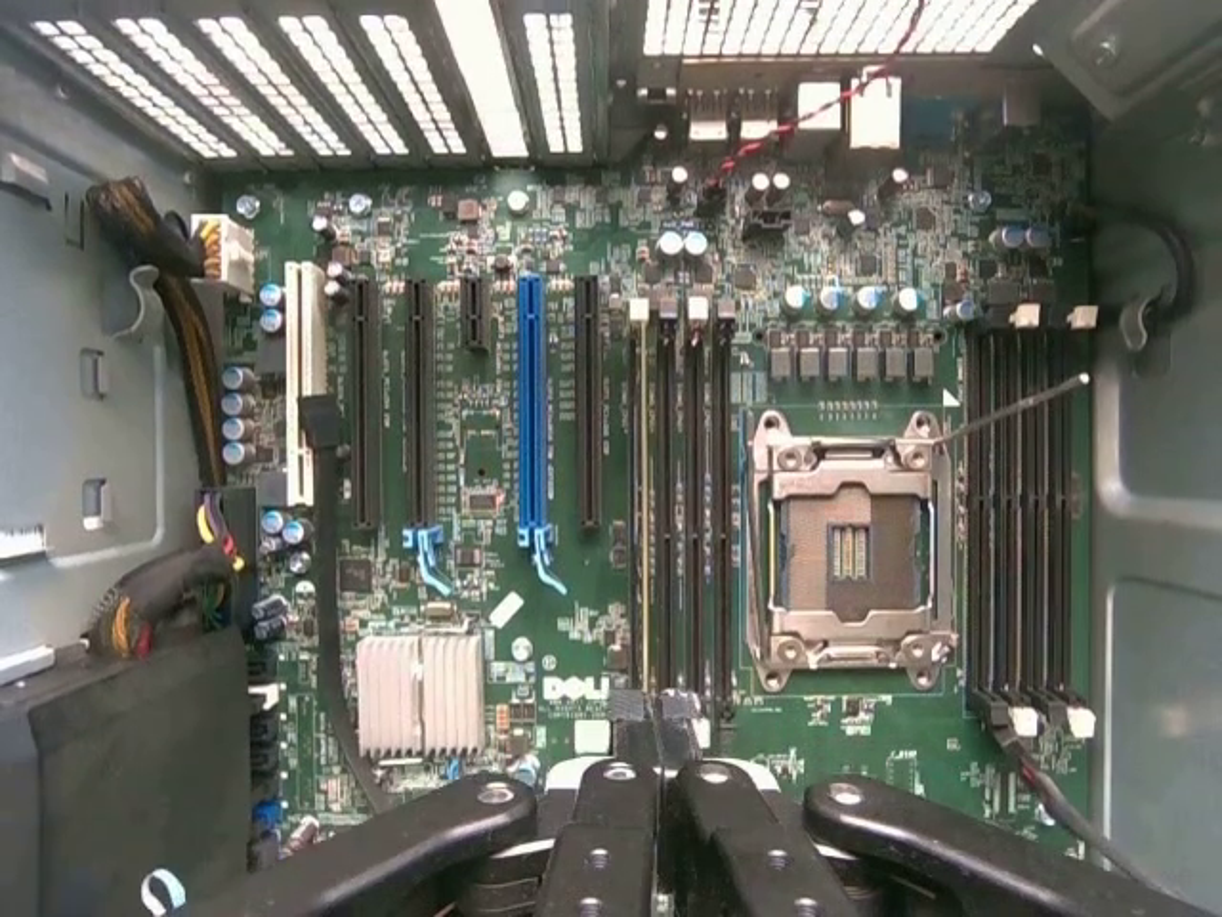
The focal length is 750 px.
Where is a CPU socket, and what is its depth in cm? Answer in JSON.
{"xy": [850, 535], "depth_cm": 27.6}
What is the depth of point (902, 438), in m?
0.28
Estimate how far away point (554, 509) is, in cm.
27.8
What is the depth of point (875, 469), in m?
0.27
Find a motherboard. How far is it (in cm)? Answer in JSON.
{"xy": [816, 568], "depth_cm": 27.5}
